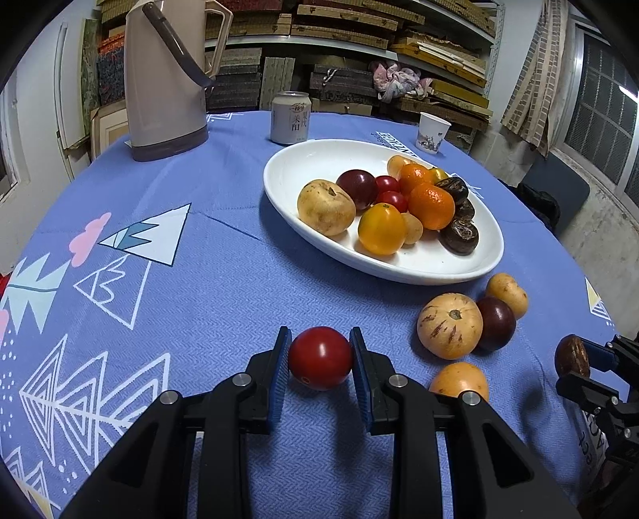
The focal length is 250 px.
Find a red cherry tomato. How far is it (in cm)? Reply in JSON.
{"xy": [320, 358], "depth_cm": 10.0}
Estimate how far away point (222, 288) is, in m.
0.16
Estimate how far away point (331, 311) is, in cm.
16.3
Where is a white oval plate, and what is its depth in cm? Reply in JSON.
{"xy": [303, 159], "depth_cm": 27.1}
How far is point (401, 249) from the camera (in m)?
0.20
